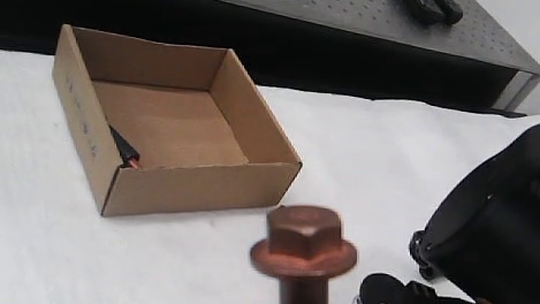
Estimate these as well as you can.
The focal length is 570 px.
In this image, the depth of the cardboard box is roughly 51.2 cm.
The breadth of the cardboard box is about 15.7 cm.
